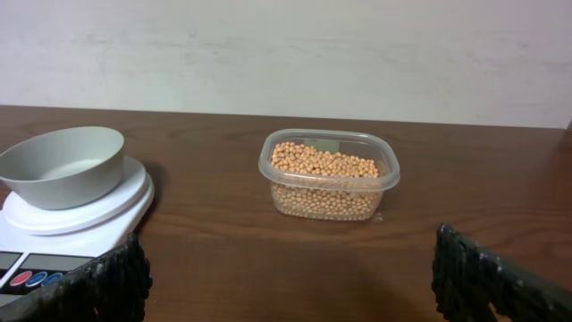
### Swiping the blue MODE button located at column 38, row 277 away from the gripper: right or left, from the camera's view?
left

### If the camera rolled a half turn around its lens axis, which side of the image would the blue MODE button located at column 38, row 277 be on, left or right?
right

